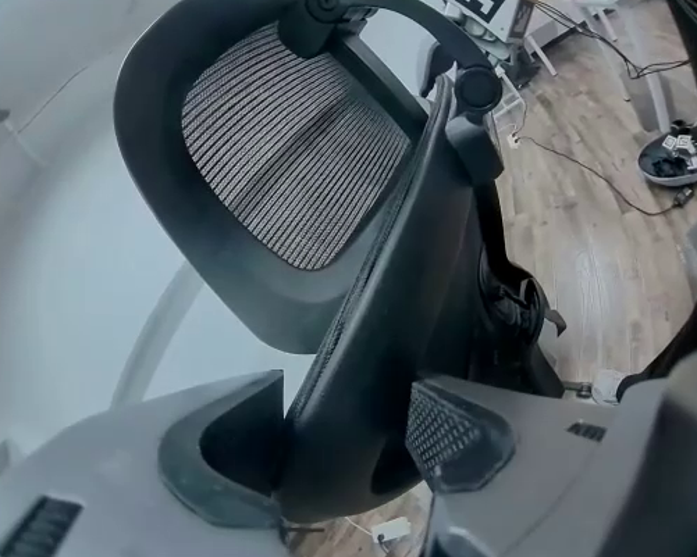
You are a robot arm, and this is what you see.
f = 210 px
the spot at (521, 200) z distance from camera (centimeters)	112
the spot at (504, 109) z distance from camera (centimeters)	159
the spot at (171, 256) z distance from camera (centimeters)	101
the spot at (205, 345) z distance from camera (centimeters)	112
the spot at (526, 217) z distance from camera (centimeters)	104
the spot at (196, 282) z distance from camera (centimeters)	113
